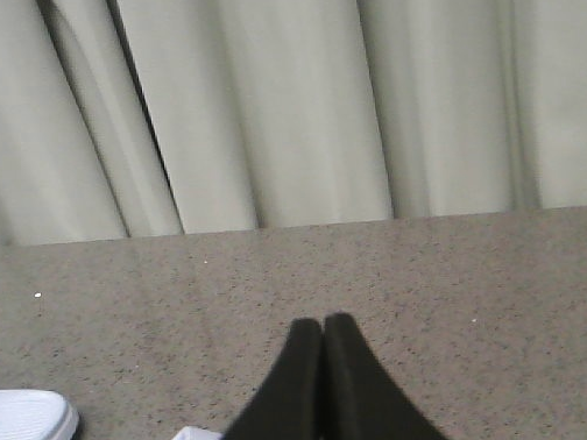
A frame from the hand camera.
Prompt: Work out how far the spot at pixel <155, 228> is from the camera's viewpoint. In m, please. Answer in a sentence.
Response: The spot at pixel <155, 228> is at a depth of 0.734 m.

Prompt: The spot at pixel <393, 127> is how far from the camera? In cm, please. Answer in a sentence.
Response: Along the camera's viewing axis, the spot at pixel <393, 127> is 64.0 cm out.

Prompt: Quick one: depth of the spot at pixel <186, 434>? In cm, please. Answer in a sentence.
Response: In this image, the depth of the spot at pixel <186, 434> is roughly 35.0 cm.

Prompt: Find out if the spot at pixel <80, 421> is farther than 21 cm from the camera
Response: Yes.

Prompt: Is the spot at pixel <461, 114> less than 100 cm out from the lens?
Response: Yes.

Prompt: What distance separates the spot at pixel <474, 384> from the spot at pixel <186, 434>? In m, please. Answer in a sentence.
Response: The spot at pixel <474, 384> and the spot at pixel <186, 434> sit about 0.208 m from each other.

